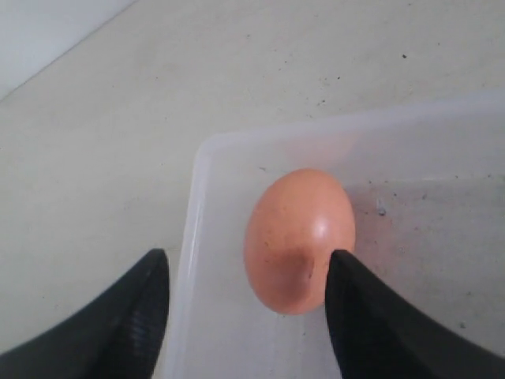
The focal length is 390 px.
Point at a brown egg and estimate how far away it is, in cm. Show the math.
Location: (302, 217)
Edges: (261, 301), (334, 178)
Size in the image = √((334 - 261)² + (301 - 178)²) = 143 px
True size ≈ 5.3 cm
Depth = focal length · true size / size in the image = 390 · 5.3 / 143 = 14.5 cm
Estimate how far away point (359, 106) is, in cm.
18.6
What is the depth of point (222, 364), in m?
0.205
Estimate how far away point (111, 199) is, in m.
0.309
